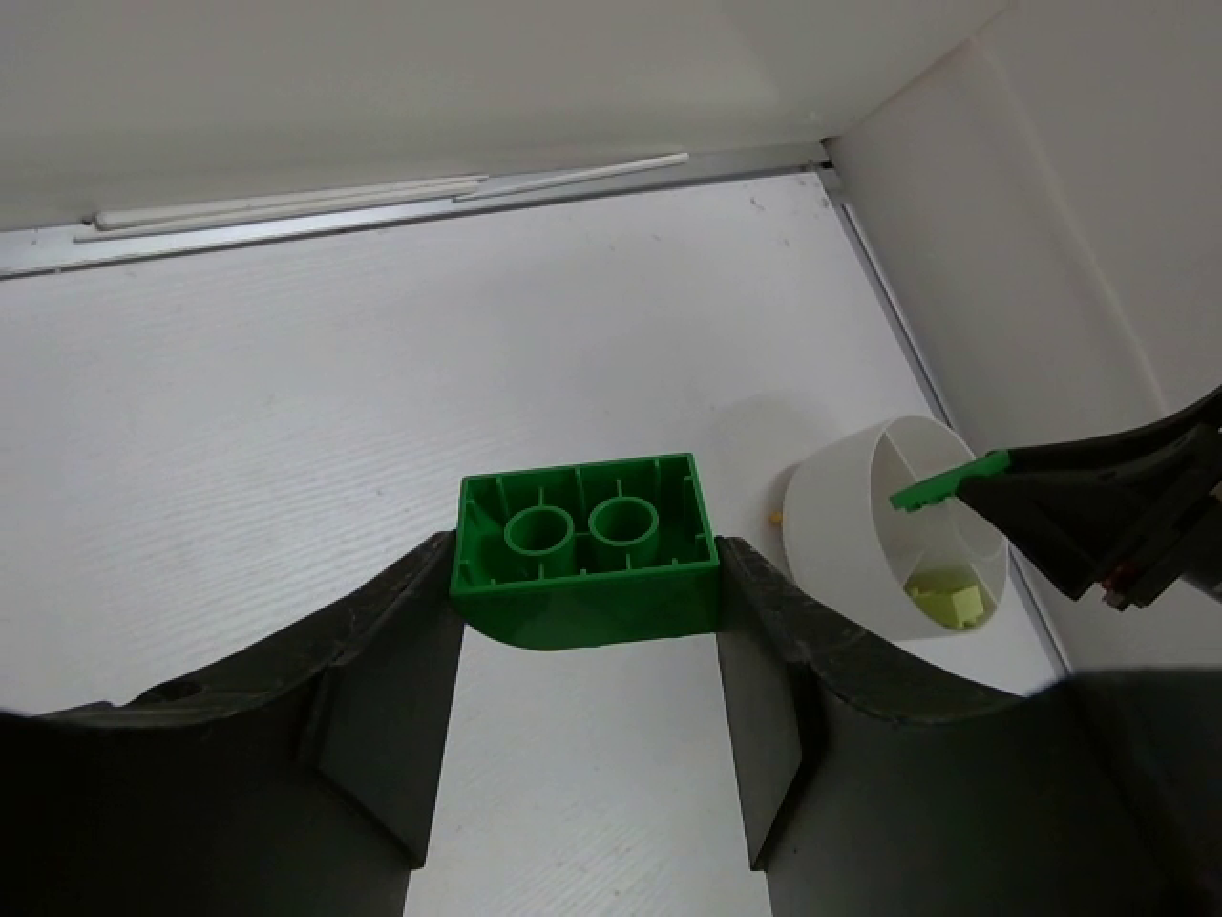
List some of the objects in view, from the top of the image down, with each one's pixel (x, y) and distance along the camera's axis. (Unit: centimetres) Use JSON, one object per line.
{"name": "white plastic strip", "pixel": [316, 207], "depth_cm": 41.4}
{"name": "white plastic strip", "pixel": [111, 220], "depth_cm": 35.6}
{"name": "white cup", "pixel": [848, 549], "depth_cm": 46.9}
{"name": "yellow-green block", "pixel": [949, 598], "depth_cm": 48.1}

